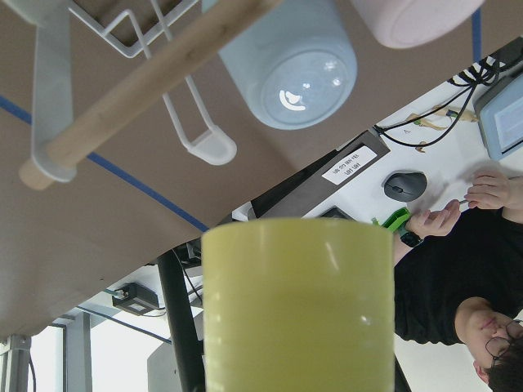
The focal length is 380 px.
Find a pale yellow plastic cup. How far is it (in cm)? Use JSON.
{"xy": [298, 302], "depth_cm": 9.1}
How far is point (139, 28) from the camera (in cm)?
26.4
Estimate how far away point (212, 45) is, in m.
0.134
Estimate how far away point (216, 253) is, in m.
0.105
